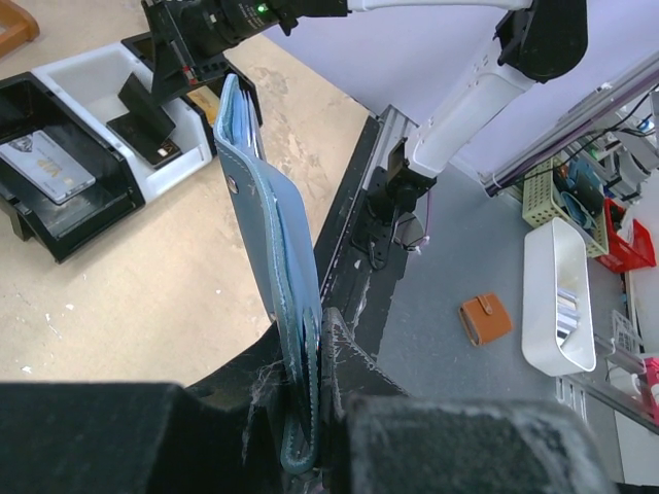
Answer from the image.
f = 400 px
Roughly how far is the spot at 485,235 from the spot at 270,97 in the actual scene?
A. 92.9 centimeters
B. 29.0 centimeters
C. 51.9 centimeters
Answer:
C.
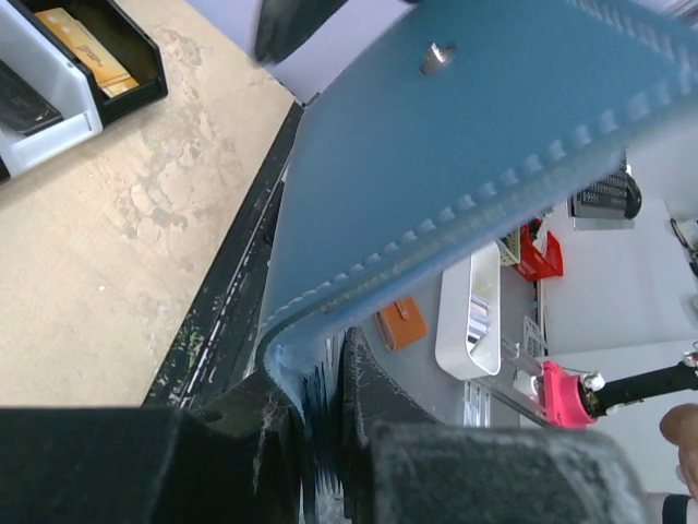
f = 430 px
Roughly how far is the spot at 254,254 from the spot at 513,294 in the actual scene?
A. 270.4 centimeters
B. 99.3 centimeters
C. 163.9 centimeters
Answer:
A.
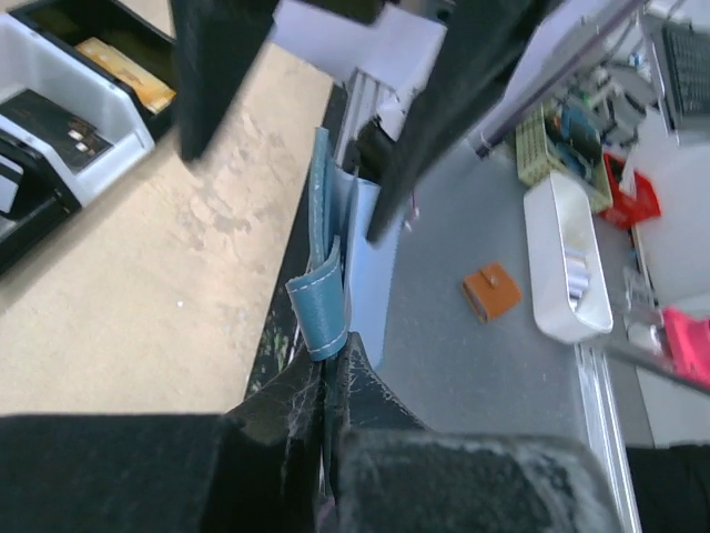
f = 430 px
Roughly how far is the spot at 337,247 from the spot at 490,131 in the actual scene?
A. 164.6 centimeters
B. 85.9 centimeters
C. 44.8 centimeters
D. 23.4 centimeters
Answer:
B.
